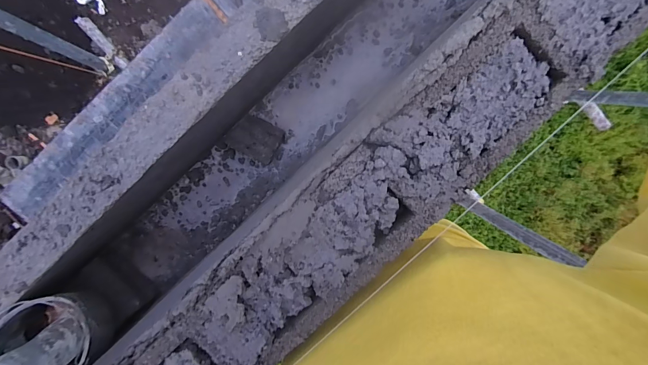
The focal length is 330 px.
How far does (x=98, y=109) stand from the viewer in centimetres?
133.9

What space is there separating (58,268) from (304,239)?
0.72 metres

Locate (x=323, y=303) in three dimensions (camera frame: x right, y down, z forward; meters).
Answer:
(-0.001, 0.110, 0.301)

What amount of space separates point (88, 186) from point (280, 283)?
0.58 metres

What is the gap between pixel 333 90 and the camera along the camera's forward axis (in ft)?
3.15

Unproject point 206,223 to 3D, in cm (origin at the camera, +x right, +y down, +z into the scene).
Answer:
(-35.5, 12.4, 99.9)

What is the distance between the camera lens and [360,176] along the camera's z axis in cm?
28.6

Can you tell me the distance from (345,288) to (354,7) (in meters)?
0.83

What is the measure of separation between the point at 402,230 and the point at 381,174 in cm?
5.4

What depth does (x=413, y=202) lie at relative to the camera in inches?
11.40

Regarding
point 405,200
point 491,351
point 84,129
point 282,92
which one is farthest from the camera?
point 84,129

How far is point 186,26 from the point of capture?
4.272 ft

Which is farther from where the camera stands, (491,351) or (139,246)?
(139,246)

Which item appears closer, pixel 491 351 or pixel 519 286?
pixel 491 351

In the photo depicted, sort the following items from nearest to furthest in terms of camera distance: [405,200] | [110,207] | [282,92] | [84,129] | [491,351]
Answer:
[491,351] → [405,200] → [110,207] → [282,92] → [84,129]

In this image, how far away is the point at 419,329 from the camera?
24.1cm

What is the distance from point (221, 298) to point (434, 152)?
228mm

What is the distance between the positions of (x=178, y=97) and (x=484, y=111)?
0.57 meters

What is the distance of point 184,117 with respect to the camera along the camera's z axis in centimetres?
65.9

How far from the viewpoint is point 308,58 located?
0.93 meters

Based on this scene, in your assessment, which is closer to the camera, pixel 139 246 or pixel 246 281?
pixel 246 281

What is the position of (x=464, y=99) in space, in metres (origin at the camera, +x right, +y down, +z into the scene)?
(0.119, -0.070, 0.280)

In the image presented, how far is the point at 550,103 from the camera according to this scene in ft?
0.92
